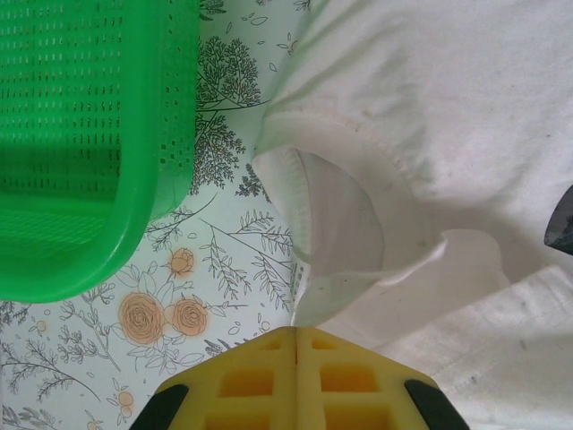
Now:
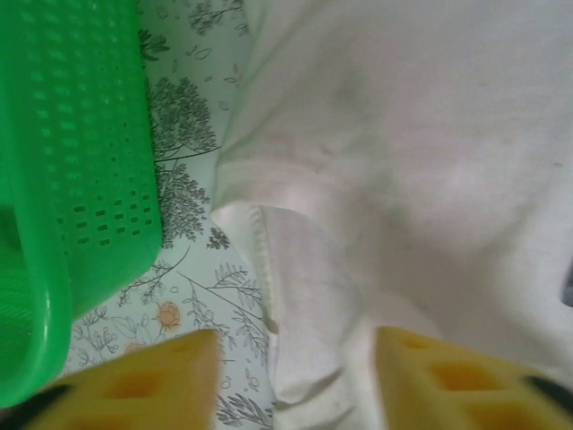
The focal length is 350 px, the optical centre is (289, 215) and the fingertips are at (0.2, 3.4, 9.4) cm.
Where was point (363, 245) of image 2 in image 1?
[392, 193]
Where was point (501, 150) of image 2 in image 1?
[507, 123]
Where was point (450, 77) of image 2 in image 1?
[474, 64]
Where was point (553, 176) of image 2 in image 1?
[544, 144]
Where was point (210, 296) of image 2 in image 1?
[231, 242]
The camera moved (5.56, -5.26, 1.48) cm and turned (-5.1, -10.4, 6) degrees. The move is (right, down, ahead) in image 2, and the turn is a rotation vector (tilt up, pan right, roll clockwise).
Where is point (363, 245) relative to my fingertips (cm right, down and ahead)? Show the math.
Same point in image 1: (392, 193)
Lens distortion: small
Corrected for the turn = (392, 193) rotated by (5.1, 10.4, -6) degrees = (462, 143)
Disparity in y = 143 − 245 = -102 px
Pixels from centre = 143 − 215 = -72 px
Depth = (focal length × move down − pixels from centre × move ahead) / disparity = (350 × (-5.26) − (-72) × 1.48) / (-102) = (-1841 − (-106.56)) / (-102) = -1734.44 / (-102) = 17.0 cm
Right of the camera = (x − centre x) × depth / focal length = (363 − 289) × 17.0 / 350 = 3.6 cm
Down from the camera = (y − centre y) × depth / focal length = (245 − 215) × 17.0 / 350 = 1.5 cm
Offset = (right, down, depth) − fingertips = (3.6, 1.5, 17.0) − (0.2, 3.4, 9.4) = (3.4, -1.9, 7.6) cm
Would closing now pinch that exact spot? no
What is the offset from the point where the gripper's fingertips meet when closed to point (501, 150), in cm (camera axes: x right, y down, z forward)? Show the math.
Same point in image 1: (507, 123)
Lens distortion: small
Corrected for the turn = (507, 123) rotated by (5.1, 10.4, -6) degrees = (602, 42)
Disparity in y = 42 − 150 = -108 px
Pixels from centre = 42 − 215 = -173 px
Depth = (focal length × move down − pixels from centre × move ahead) / disparity = (350 × (-5.26) − (-173) × 1.48) / (-108) = (-1841 − (-256.04)) / (-108) = -1584.96 / (-108) = 14.7 cm
Right of the camera ≈ 9.1 cm
Down from the camera ≈ -2.8 cm
Offset = (right, down, depth) − fingertips = (9.1, -2.8, 14.7) − (0.2, 3.4, 9.4) = (8.9, -6.2, 5.3) cm
Would closing now pinch that exact spot? no
